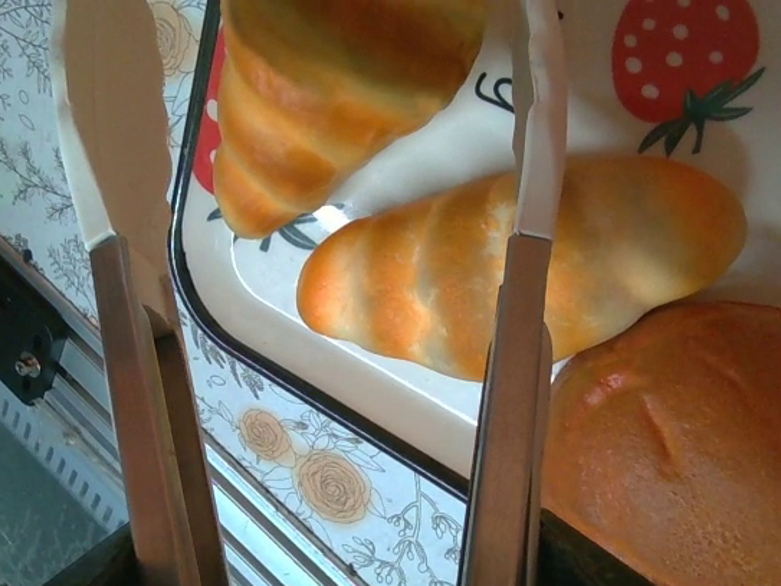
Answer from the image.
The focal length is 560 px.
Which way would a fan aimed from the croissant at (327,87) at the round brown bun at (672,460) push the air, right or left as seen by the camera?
right
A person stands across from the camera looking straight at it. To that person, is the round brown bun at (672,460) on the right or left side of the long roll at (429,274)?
left
